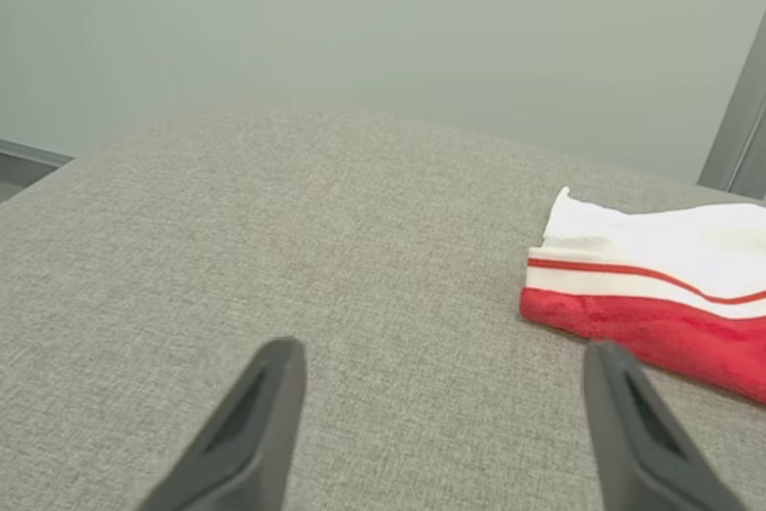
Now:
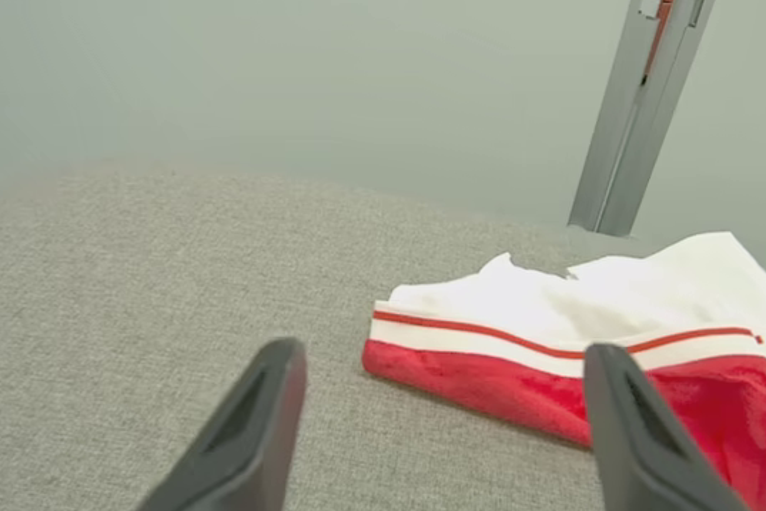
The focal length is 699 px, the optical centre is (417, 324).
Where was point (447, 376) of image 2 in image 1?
[609, 320]
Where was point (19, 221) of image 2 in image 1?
[182, 151]
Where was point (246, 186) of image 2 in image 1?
[391, 128]
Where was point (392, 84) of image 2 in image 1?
[526, 36]
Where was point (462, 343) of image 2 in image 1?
[627, 286]
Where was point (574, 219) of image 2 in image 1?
[704, 184]
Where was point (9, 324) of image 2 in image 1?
[183, 245]
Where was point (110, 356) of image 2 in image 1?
[278, 280]
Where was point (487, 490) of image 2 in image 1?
hidden
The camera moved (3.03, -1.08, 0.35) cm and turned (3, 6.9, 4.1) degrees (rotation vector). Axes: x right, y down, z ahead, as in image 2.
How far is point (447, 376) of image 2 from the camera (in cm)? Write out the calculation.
In image 1: (609, 320)
Lens distortion: small
With the camera's turn undone = (609, 320) rotated by (-3, -6.9, -4.1) degrees = (522, 346)
Disparity in x = 522 - 447 = 75 px
Pixels from centre = 522 - 417 = 105 px
Depth = (focal length · move right - pixels from centre · move ahead) / disparity = (699 · 3.03 - 105 · 0.35) / 75 = (2117.97 - 36.75) / 75 = 2081.22 / 75 = 27.7 cm
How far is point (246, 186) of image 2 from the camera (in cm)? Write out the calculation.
In image 1: (391, 128)
Lens distortion: small
With the camera's turn undone = (391, 128) rotated by (-3, -6.9, -4.1) degrees = (294, 170)
Disparity in x = 294 - 246 = 48 px
Pixels from centre = 294 - 417 = -123 px
Depth = (focal length · move right - pixels from centre · move ahead) / disparity = (699 · 3.03 - (-123) · 0.35) / 48 = (2117.97 - (-43.05)) / 48 = 2161.02 / 48 = 45.0 cm
